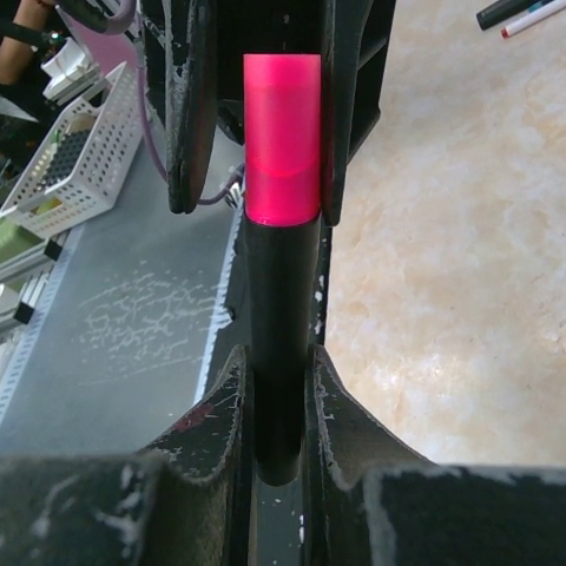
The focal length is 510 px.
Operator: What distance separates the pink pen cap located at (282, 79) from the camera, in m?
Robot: I'd estimate 0.092 m.
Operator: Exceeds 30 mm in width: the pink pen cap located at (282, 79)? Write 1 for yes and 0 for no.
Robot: 0
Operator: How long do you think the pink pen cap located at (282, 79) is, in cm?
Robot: I'd guess 3.1 cm.
